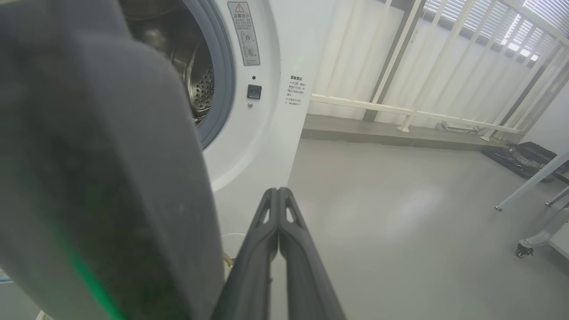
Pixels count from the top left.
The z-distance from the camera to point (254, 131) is 370 mm.
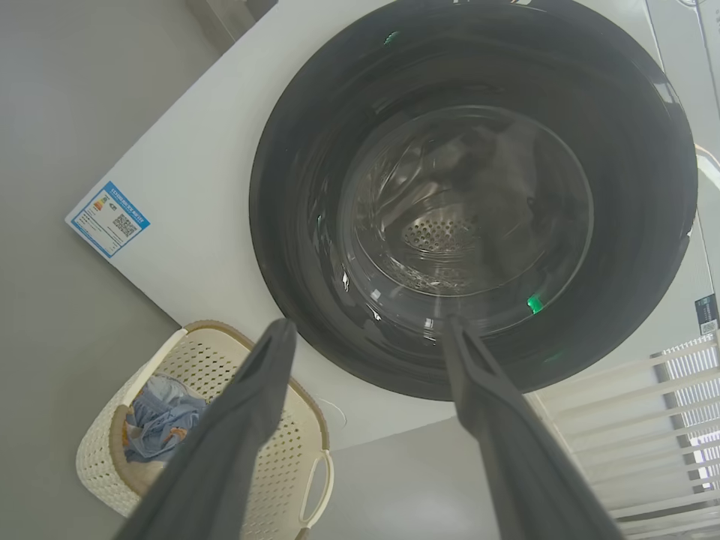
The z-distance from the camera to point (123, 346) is 498 mm.
